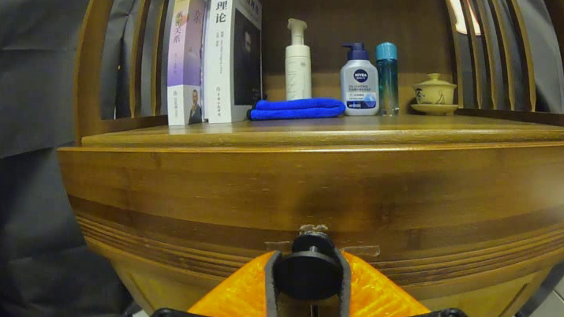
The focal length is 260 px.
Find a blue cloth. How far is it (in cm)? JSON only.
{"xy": [308, 108], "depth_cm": 40.9}
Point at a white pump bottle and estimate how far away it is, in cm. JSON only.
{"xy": [297, 51], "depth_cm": 47.8}
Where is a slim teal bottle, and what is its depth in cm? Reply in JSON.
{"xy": [386, 49], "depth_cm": 46.0}
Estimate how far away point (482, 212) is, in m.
0.151
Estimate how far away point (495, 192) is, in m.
0.147
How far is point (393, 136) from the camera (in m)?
0.151
